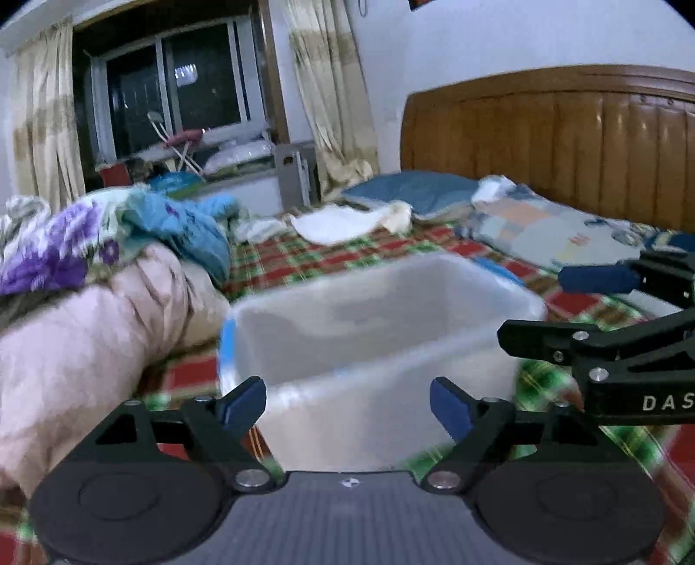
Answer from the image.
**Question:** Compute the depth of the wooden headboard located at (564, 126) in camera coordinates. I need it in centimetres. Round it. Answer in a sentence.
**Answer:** That's 72 centimetres.

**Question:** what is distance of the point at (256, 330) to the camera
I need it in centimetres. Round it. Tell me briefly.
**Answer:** 34 centimetres or so.

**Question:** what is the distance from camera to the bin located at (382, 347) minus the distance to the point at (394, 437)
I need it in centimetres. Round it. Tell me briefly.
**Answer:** by 15 centimetres

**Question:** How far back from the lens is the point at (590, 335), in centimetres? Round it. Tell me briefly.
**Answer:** 10 centimetres.

